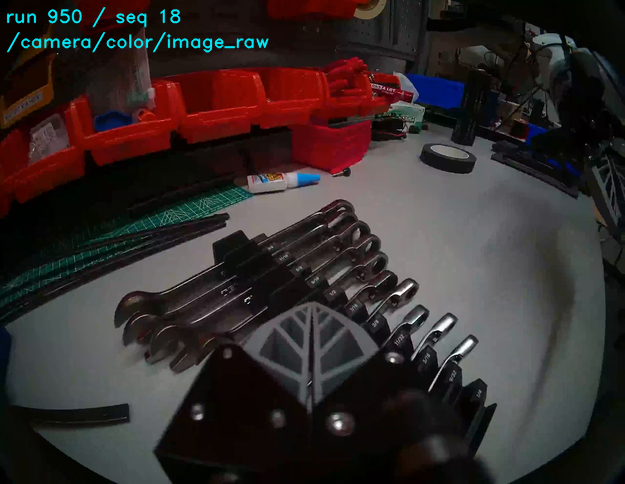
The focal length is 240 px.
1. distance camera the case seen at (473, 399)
0.115 meters
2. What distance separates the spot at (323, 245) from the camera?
0.220 meters
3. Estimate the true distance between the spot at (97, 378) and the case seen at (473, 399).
0.244 meters
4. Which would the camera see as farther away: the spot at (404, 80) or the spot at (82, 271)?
The spot at (404, 80)
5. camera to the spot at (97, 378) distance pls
0.132 meters
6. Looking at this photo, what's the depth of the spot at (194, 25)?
0.310 meters
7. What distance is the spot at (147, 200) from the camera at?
0.292 meters
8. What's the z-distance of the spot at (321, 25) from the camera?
0.448 meters
